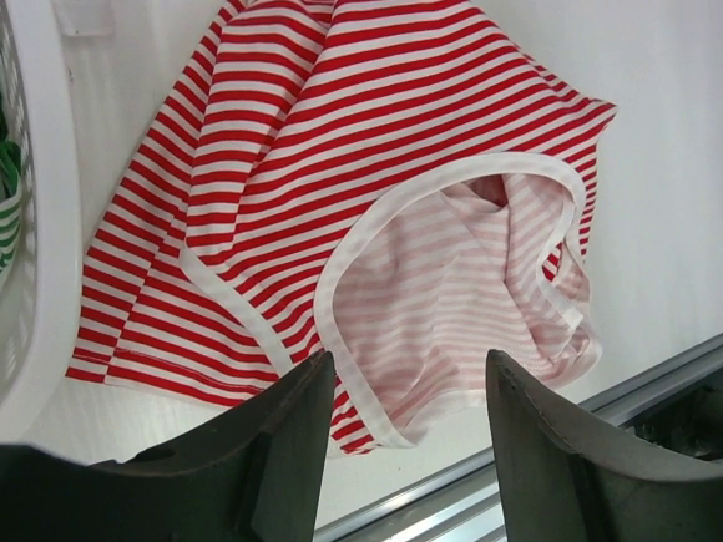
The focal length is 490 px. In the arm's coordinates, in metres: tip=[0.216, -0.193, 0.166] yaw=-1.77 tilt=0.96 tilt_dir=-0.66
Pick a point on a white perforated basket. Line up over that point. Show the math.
White perforated basket: pixel (40, 295)
Spot straight below the gripper: (288, 328)
Gap right in the image ≈ -0.099 m
Gap up in the image ≈ 0.021 m
Image right, in the arm's axes = (cos(yaw), sin(yaw)) = (cos(-1.77), sin(-1.77)) = (-0.198, -0.980)
Image up, in the arm's axes = (-sin(yaw), cos(yaw)) = (0.980, -0.198)
Move = gap right · image right + gap up · image up = -0.099 · (-0.198, -0.980) + 0.021 · (0.980, -0.198) = (0.040, 0.093) m
New position = tip + move = (0.216, -0.193) + (0.040, 0.093) = (0.256, -0.100) m
Length of the move = √(0.040² + 0.093²) = 0.101 m
Lined up before the move (within 0.02 m)? 0.101 ≥ 0.02, so no
